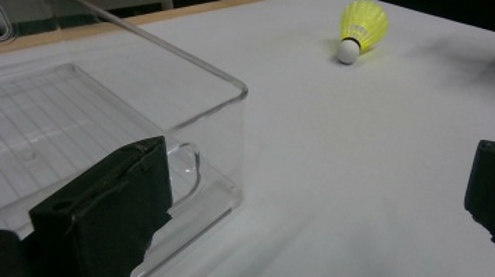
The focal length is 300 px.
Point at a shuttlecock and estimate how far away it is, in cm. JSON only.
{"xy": [363, 18], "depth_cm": 37.0}
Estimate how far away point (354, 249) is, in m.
0.17
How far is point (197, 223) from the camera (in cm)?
17.0
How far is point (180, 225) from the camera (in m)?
0.16
